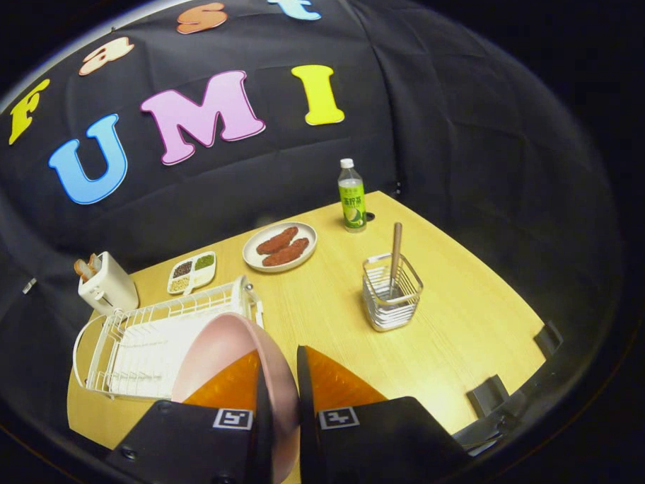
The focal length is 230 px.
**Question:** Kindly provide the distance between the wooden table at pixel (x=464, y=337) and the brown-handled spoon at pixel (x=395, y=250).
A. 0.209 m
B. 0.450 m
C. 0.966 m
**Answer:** A. 0.209 m

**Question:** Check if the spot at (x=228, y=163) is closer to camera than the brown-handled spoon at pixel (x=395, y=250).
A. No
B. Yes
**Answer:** A. No

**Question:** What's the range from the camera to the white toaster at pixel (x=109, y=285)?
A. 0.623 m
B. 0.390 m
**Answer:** B. 0.390 m

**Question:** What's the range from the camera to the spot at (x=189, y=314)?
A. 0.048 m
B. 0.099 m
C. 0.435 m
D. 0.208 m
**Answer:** C. 0.435 m

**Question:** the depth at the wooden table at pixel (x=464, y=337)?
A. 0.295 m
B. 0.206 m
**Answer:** A. 0.295 m

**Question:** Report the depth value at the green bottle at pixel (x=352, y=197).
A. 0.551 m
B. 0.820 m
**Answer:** A. 0.551 m

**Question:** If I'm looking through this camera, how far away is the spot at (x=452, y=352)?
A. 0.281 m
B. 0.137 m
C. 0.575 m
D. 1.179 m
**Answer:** A. 0.281 m

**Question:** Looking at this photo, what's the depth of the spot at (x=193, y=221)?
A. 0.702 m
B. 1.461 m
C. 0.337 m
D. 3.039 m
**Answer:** A. 0.702 m

